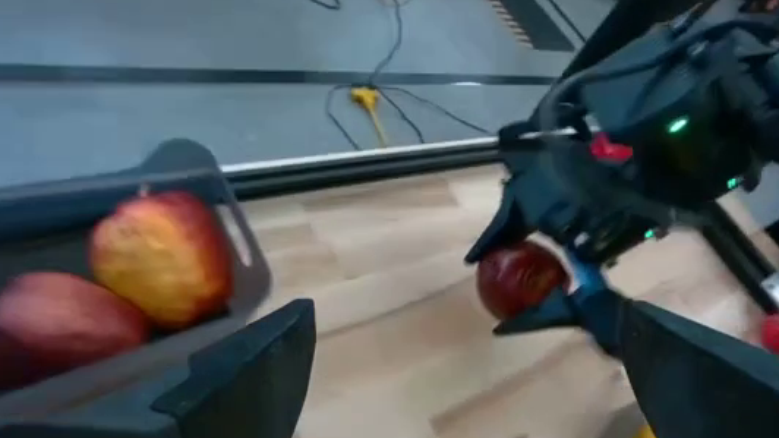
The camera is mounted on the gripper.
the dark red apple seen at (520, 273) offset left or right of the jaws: Right 0.065 m.
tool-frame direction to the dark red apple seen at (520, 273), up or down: Down.
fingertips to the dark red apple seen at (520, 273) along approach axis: 0.251 m.
